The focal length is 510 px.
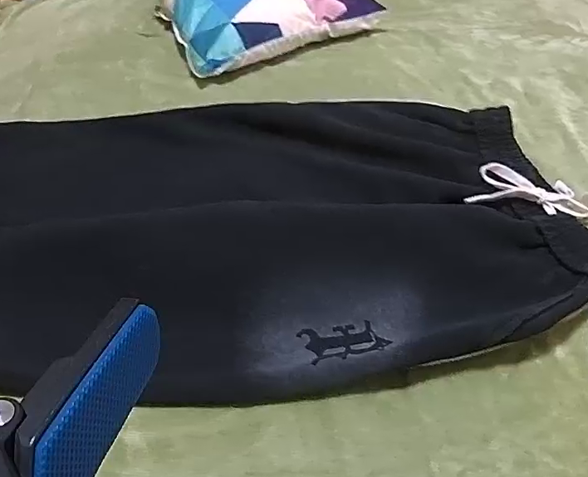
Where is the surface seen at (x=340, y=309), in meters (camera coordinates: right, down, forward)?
(0.037, 0.060, 0.424)

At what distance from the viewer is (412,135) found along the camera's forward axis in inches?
22.61

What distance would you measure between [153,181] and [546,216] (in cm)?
42.4

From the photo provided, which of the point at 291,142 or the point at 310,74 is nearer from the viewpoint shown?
the point at 291,142

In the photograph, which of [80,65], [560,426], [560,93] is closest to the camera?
[560,426]

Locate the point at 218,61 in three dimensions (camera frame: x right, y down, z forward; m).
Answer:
(-0.116, -0.256, 0.720)

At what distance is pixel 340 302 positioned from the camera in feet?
1.40

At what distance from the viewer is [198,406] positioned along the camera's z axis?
0.37 meters

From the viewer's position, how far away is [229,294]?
0.44 m

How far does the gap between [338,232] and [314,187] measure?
103 mm

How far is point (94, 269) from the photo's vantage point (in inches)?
17.71

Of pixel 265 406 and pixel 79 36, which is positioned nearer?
pixel 265 406

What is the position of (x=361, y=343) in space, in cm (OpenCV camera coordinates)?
(5.2, 8.4, 40.1)

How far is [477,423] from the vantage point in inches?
13.76

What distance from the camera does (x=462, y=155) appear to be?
0.55 meters

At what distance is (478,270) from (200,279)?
24.4 centimetres

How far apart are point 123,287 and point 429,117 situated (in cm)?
40.0

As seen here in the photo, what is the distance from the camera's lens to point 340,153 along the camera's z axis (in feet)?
1.91

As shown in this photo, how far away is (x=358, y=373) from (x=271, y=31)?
1.863 ft

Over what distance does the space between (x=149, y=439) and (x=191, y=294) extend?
0.437ft

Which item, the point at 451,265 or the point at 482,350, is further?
the point at 451,265

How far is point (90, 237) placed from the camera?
46.4 cm

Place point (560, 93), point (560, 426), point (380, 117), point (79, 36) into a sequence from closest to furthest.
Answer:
1. point (560, 426)
2. point (380, 117)
3. point (560, 93)
4. point (79, 36)
